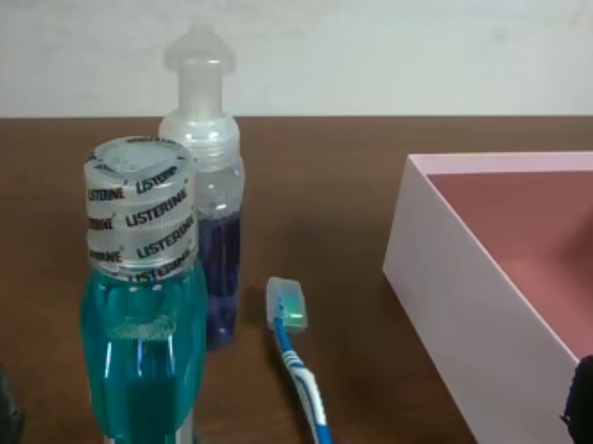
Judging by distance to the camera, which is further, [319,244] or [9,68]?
[9,68]

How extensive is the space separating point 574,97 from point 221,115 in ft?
1.90

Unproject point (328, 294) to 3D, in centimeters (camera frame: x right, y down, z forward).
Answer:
(2.2, 4.8, 39.5)

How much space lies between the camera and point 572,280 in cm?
43.1

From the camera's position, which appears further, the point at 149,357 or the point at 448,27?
the point at 448,27

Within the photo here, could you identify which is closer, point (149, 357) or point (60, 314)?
point (149, 357)

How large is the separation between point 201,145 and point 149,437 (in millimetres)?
151

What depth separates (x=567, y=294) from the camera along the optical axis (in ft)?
1.37

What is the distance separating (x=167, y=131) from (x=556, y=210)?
0.28m

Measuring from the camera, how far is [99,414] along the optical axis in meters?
0.17

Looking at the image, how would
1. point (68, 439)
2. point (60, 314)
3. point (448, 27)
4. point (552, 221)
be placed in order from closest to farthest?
point (68, 439)
point (60, 314)
point (552, 221)
point (448, 27)

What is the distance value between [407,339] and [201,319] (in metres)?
0.21

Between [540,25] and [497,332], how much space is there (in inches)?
19.63

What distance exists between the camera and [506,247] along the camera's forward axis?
0.43m

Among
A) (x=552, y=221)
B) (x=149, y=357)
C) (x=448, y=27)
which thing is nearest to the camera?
(x=149, y=357)

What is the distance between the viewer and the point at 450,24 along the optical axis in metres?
0.63

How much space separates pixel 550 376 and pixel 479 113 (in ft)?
1.68

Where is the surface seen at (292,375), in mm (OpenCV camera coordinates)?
(-2, 83, 322)

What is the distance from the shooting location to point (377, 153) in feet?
1.92

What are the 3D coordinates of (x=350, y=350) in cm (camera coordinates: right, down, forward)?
(3.2, 7.6, 35.4)

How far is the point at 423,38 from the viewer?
62.8 cm

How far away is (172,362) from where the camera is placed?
16.8 centimetres

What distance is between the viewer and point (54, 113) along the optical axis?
0.58 m
